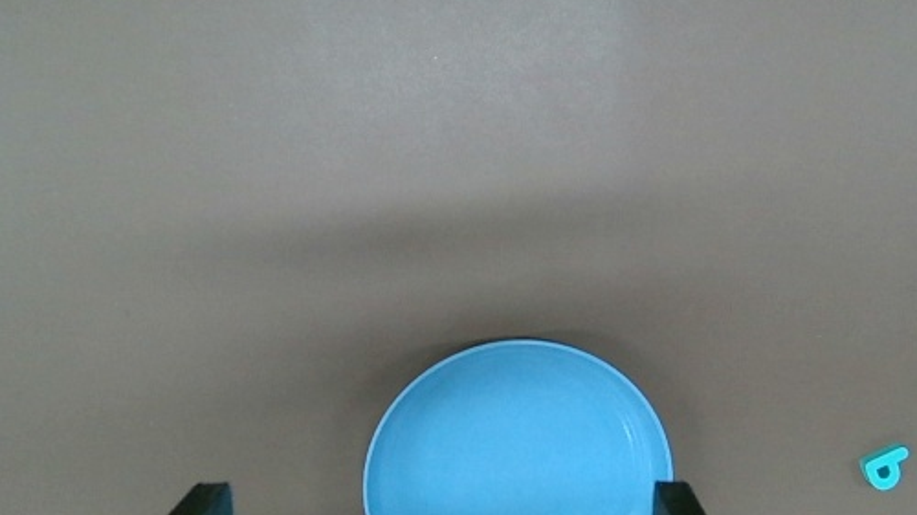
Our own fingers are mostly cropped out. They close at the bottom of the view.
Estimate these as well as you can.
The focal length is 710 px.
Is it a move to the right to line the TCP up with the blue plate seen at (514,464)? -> Yes
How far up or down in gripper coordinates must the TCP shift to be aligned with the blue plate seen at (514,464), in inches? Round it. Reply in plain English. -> It's 5 in down in the gripper's frame.
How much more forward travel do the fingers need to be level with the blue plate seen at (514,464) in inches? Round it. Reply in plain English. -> Around 12 in forward.
